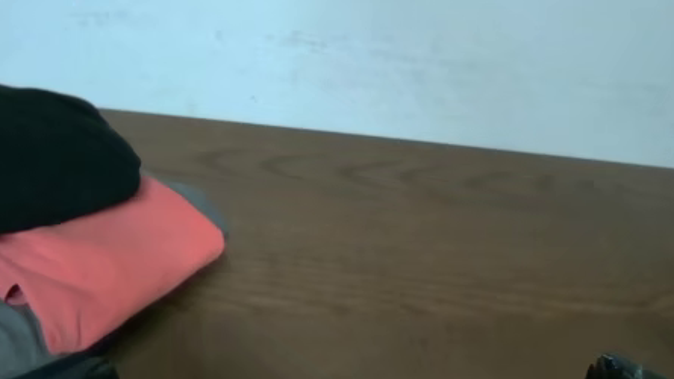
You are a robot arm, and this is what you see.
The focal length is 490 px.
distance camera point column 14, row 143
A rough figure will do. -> It's roughly 37 centimetres from the lens.
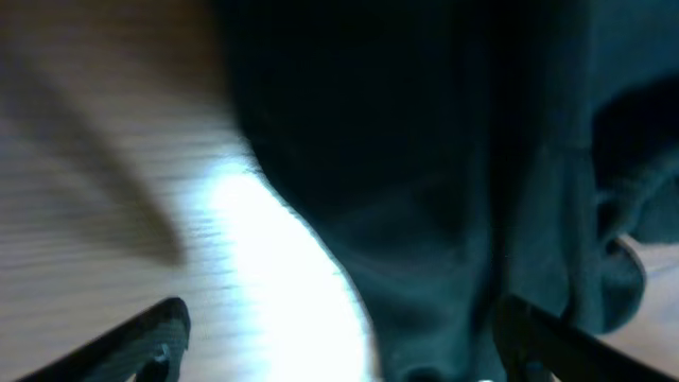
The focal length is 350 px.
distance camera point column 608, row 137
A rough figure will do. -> It's roughly 13 centimetres from the lens.
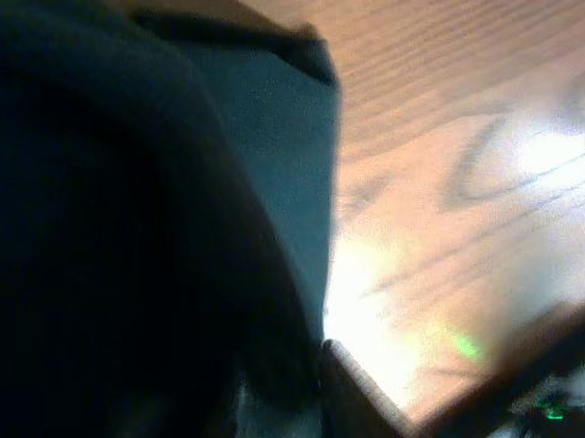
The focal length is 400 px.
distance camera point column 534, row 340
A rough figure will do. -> It's roughly 32 centimetres from the lens.
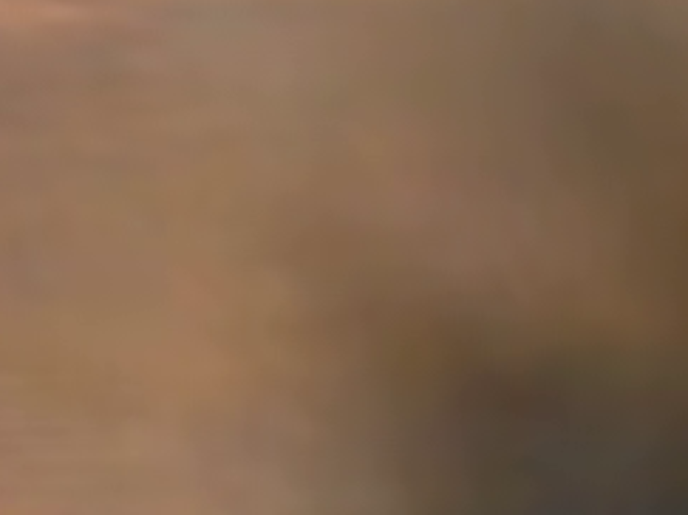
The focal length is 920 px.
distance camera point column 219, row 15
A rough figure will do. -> It's roughly 28 centimetres from the lens.
